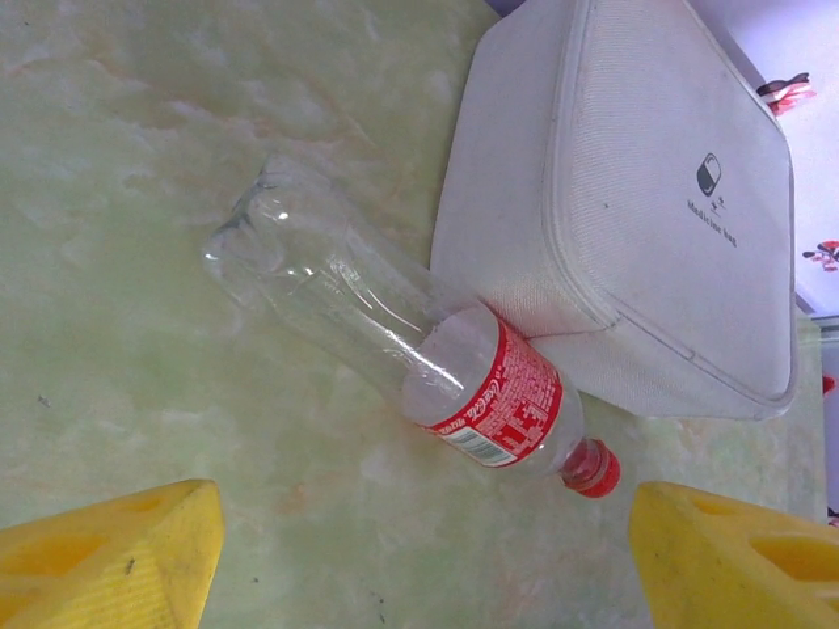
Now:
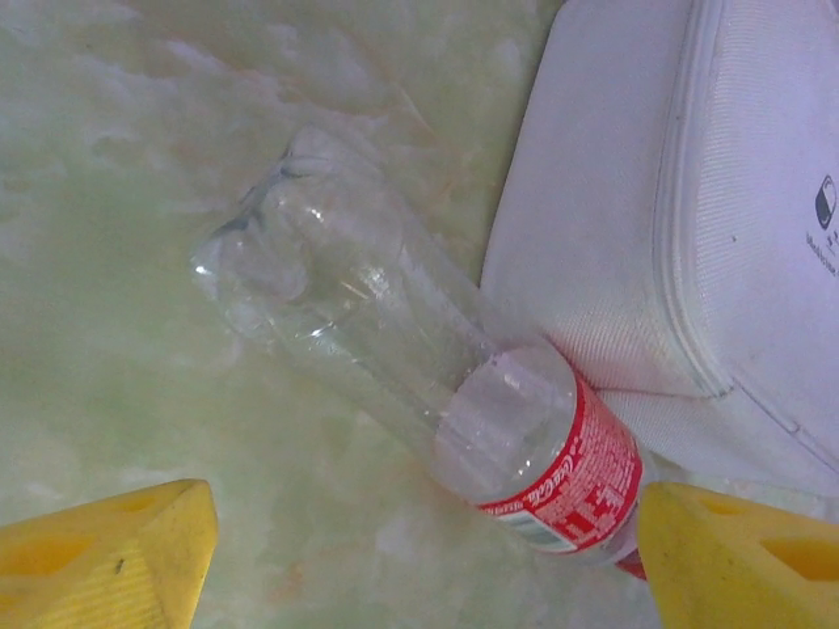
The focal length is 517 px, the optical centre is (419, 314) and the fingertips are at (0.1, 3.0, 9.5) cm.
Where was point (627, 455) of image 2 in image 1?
[547, 381]
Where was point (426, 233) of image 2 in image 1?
[370, 224]
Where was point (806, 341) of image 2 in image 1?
[693, 284]
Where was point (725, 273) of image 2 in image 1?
[601, 231]
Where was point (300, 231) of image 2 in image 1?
[276, 224]
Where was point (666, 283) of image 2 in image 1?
[551, 242]
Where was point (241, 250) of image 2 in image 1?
[236, 241]
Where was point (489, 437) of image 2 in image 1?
[435, 372]
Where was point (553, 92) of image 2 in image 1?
[474, 109]
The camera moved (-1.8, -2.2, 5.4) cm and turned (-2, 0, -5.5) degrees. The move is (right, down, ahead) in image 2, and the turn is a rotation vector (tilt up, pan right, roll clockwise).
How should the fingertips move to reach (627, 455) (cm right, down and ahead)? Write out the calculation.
In image 1: (547, 381)
Lens distortion: small
Without the rotation = (547, 381) rotated by (2, 0, 5.5) degrees = (540, 375)
Disparity in x = 540 − 627 = -87 px
Pixels from centre = 540 − 419 = 121 px
Depth = (focal length × move right − pixels from centre × move ahead) / disparity = (517 × (-1.8) − 121 × 5.4) / (-87) = (-930.6 − 653.4) / (-87) = -1584 / (-87) = 18.2 cm
Right of the camera = (x − centre x) × depth / focal length = (627 − 419) × 18.2 / 517 = 7.3 cm
Down from the camera = (y − centre y) × depth / focal length = (455 − 314) × 18.2 / 517 = 5.0 cm
Offset = (right, down, depth) − fingertips = (7.3, 5.0, 18.2) − (0.1, 3.0, 9.5) = (7.2, 2.0, 8.7) cm
Would the fingertips close on that exact spot? no
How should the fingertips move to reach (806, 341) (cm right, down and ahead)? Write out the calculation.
In image 1: (693, 284)
Lens distortion: small
Without the rotation = (693, 284) rotated by (2, 0, 5.5) degrees = (696, 292)
Disparity in x = 696 − 806 = -110 px
Pixels from centre = 696 − 419 = 277 px
Depth = (focal length × move right − pixels from centre × move ahead) / disparity = (517 × (-1.8) − 277 × 5.4) / (-110) = (-930.6 − 1495.8) / (-110) = -2426.4 / (-110) = 22.1 cm
Right of the camera ≈ 16.8 cm
Down from the camera ≈ 1.2 cm
Offset = (right, down, depth) − fingertips = (16.8, 1.2, 22.1) − (0.1, 3.0, 9.5) = (16.7, -1.8, 12.6) cm
Would the fingertips close on that exact spot? no
